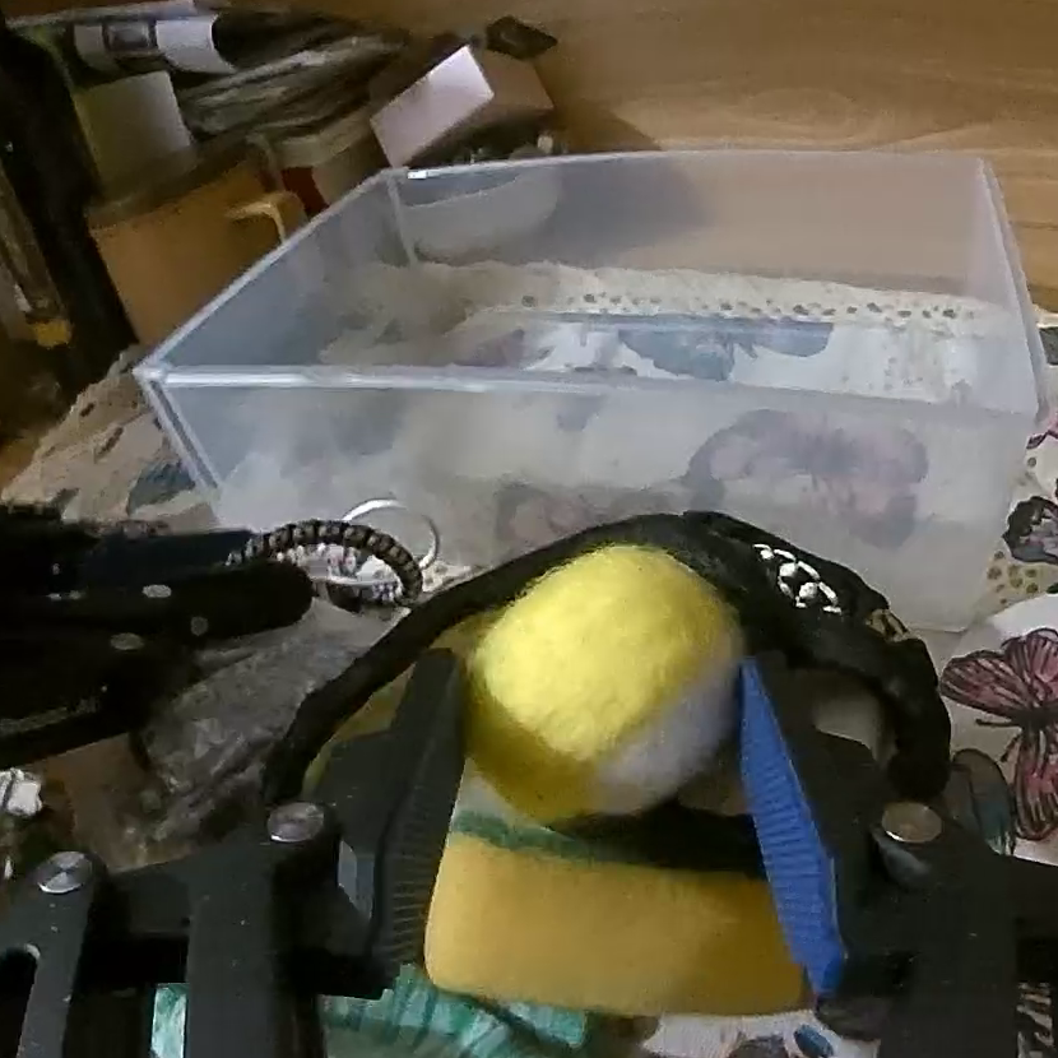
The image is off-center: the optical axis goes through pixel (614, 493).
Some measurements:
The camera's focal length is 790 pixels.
What is the position of the yellow plush ball expressed in the camera frame? Axes: x right, y down, z forward. Answer in inches.
=> (0.1, 1.0, 4.2)
